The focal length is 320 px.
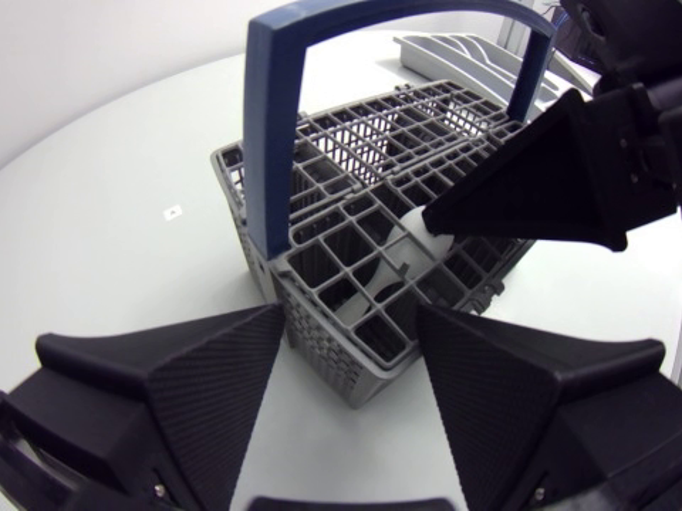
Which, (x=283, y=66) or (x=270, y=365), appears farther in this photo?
(x=270, y=365)

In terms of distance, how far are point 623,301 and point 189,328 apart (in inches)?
15.77

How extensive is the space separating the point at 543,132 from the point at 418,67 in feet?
1.75

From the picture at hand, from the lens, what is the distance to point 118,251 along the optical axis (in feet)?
0.85

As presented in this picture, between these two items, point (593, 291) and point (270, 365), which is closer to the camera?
point (270, 365)

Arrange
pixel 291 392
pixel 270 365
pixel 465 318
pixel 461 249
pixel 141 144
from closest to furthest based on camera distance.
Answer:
pixel 465 318 → pixel 270 365 → pixel 461 249 → pixel 291 392 → pixel 141 144

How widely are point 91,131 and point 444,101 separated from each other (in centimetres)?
51.6

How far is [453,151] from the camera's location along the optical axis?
7.11 inches

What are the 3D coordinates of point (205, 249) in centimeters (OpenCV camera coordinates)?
(-12.1, -0.4, 27.0)

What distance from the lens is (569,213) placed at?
0.08 meters

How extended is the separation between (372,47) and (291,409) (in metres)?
0.69

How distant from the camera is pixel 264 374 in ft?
0.34

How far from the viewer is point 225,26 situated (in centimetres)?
48.4

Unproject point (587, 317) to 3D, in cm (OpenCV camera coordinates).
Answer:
(24.3, 6.7, 24.7)

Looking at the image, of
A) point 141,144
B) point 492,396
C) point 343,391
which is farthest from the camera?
point 141,144

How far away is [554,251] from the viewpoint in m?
0.29

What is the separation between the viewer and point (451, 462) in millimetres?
181

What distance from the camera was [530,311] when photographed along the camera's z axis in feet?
0.82

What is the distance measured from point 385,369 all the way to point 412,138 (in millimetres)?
143

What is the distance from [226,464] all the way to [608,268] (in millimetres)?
407

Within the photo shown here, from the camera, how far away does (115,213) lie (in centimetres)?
28.6

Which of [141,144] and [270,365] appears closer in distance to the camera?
[270,365]

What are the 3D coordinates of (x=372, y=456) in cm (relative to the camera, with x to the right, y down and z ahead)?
(2.0, 13.4, 18.4)
